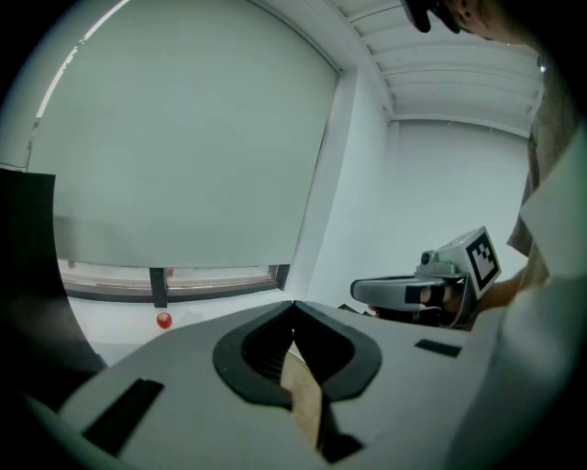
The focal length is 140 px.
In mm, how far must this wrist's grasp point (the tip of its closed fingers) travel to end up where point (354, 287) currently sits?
79

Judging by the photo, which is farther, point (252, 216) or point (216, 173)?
point (252, 216)

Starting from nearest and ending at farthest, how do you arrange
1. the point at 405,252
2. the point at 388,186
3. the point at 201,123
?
1. the point at 201,123
2. the point at 405,252
3. the point at 388,186

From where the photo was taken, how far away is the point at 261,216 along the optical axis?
2.627 ft

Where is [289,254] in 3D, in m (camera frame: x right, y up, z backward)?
(-0.033, -0.144, -1.036)

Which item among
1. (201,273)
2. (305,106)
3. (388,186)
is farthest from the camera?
(388,186)

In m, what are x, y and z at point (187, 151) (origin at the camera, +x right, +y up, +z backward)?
(-0.462, 0.365, -0.462)

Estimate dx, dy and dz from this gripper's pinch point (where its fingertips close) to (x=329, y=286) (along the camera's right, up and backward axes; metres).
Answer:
(0.324, -0.420, -1.108)

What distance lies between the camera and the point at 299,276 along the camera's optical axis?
105.4 cm

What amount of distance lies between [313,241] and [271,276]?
55.2 centimetres

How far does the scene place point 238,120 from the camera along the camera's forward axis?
0.55 m

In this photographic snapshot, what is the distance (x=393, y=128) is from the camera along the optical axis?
54.06 inches

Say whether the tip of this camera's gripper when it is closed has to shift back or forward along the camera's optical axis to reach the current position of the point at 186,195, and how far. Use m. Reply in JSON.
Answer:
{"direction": "forward", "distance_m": 0.406}

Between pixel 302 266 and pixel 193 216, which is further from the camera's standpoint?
pixel 302 266

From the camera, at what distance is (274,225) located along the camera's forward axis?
34.64 inches

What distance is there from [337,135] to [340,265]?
43.10 inches

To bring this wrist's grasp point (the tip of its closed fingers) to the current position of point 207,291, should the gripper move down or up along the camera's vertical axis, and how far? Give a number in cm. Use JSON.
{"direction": "down", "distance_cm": 31.5}

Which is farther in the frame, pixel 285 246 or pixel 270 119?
pixel 285 246

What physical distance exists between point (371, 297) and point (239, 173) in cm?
73.7

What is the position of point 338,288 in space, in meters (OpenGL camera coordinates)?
(0.478, -0.561, -1.378)

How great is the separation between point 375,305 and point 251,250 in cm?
76.4

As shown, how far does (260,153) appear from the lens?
68.7cm

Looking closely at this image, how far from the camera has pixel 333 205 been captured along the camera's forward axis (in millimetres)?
905

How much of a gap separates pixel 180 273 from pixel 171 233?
1.724 ft

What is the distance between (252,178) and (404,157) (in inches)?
73.44

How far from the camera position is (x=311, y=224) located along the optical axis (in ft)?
3.30

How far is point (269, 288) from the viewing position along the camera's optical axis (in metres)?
1.12
